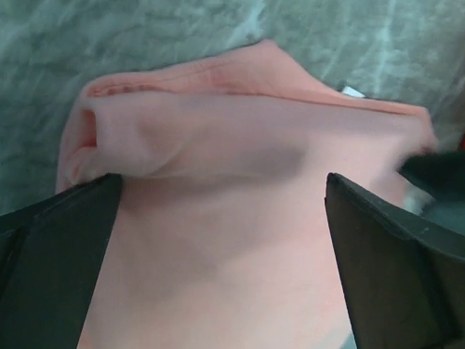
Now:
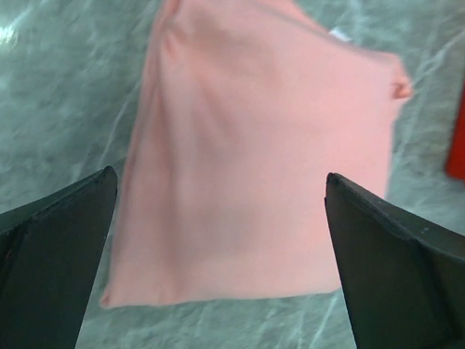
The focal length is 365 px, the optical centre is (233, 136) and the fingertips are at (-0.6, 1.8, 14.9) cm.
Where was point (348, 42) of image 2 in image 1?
[362, 98]
